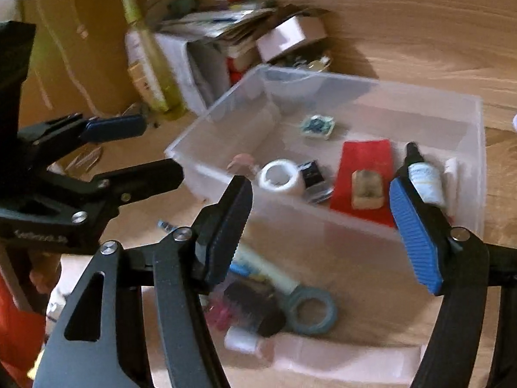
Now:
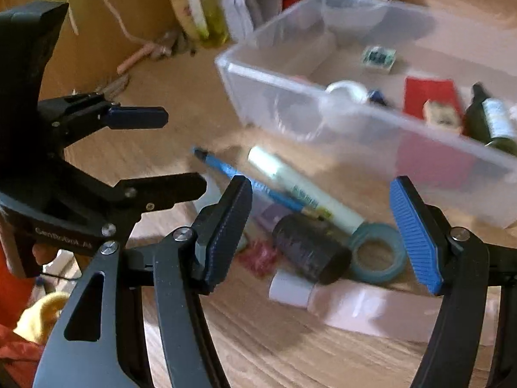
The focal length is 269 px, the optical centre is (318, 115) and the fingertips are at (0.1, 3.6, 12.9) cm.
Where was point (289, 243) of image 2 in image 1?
[234, 305]
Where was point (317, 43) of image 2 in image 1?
[262, 115]
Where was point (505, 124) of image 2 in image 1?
[430, 187]
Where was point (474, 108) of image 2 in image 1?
[404, 170]
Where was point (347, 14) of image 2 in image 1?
[287, 84]
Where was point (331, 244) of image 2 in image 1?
[272, 304]
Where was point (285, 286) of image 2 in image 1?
[237, 337]
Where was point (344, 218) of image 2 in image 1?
[282, 282]
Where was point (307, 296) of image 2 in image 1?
[254, 346]
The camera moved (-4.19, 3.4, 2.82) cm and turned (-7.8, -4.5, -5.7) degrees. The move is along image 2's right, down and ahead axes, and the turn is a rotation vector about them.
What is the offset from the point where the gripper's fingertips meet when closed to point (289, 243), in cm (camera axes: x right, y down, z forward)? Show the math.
In image 1: (234, 305)
Lens distortion: too large to triangulate
Depth by eye ≈ 13.7 cm
Right of the camera ≈ -1.6 cm
Down from the camera ≈ 7.1 cm
From the fingertips = (right, down, depth) - fingertips = (-1.6, 7.1, 13.7) - (0.1, 3.6, 12.9) = (-1.7, 3.5, 0.8) cm
Is that point where the fingertips would close? no
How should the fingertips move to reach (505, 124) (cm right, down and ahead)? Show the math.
In image 1: (430, 187)
Lens distortion: too large to triangulate
Depth by eye ≈ 16.3 cm
Right of the camera ≈ 13.8 cm
Down from the camera ≈ 0.6 cm
From the fingertips = (right, down, depth) - fingertips = (13.8, 0.6, 16.3) - (0.1, 3.6, 12.9) = (13.7, -3.0, 3.4) cm
Is that point where the fingertips would close? no
